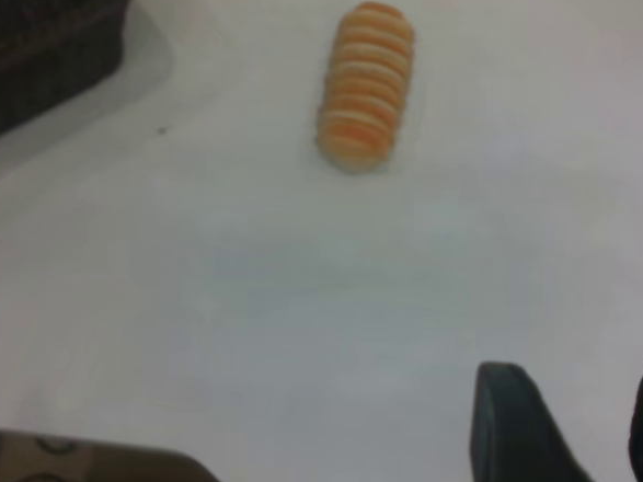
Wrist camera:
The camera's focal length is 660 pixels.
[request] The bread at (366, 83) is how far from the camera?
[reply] 0.493 m.
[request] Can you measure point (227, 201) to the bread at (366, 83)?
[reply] 0.135 m.
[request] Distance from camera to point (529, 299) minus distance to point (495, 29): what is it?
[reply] -0.107 m.
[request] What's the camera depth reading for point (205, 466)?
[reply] 0.415 m.
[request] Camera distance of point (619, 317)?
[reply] 0.442 m.
